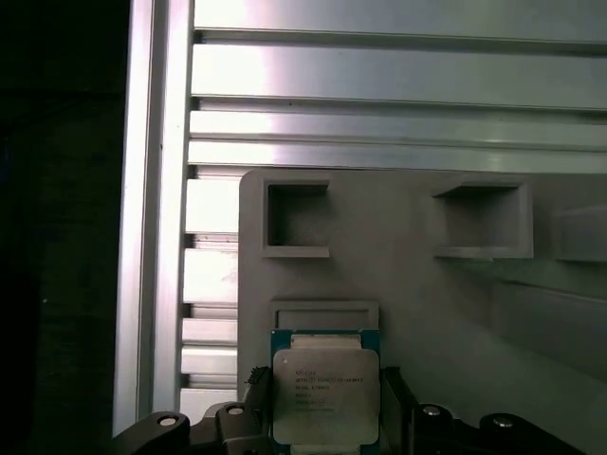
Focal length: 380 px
measured depth of the grey tray at (409, 283) ... 20.8 centimeters
viewer distance to the spot at pixel (423, 27) ... 21.9 centimeters
closest to lens, the cpu at (325, 403) or the spot at pixel (78, 367) ... the cpu at (325, 403)
the spot at pixel (114, 29) z distance from camera ... 106.5 centimeters
which nearer the spot at pixel (540, 81) vs the spot at pixel (288, 423) ... the spot at pixel (288, 423)
farther item, the spot at pixel (199, 48) vs the spot at pixel (31, 71) ... the spot at pixel (31, 71)
